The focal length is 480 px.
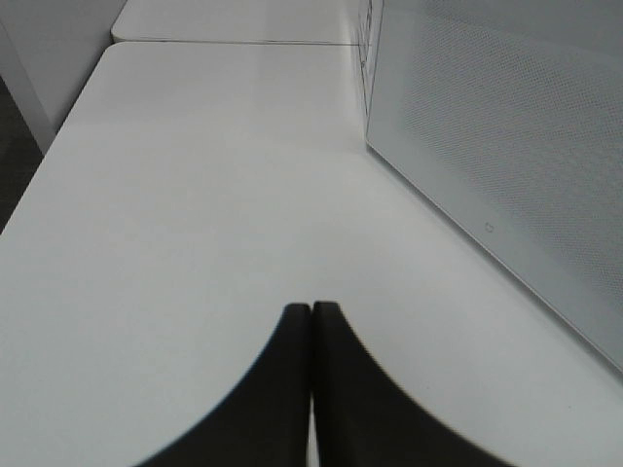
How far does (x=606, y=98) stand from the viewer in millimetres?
288

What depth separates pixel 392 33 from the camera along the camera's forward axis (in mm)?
437

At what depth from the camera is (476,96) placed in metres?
0.378

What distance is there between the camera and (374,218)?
48.0 centimetres

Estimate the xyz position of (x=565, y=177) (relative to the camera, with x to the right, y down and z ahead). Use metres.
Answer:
(0.177, -0.024, 0.335)

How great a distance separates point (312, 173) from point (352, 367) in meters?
0.444

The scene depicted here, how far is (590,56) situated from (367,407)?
0.959 ft

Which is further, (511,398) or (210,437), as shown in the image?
(511,398)

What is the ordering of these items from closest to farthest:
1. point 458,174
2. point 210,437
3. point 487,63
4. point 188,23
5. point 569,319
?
point 210,437, point 487,63, point 569,319, point 458,174, point 188,23

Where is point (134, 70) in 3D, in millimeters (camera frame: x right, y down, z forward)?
(-239, -194, 661)

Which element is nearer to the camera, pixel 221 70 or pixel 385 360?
pixel 385 360

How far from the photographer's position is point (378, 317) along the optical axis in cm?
40.2

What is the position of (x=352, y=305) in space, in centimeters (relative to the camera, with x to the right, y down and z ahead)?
(3.7, 7.9, 41.0)

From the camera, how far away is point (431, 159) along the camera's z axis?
45.6 centimetres

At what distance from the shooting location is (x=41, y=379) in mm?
361

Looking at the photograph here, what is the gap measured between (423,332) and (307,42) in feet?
1.600

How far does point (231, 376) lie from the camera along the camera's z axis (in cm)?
36.5

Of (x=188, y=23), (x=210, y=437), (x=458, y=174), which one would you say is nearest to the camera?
(x=210, y=437)

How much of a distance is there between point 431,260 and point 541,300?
96 millimetres

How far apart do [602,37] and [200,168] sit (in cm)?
38.4

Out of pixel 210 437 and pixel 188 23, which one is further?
pixel 188 23

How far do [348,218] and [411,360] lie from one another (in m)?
0.156

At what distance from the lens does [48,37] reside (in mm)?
569
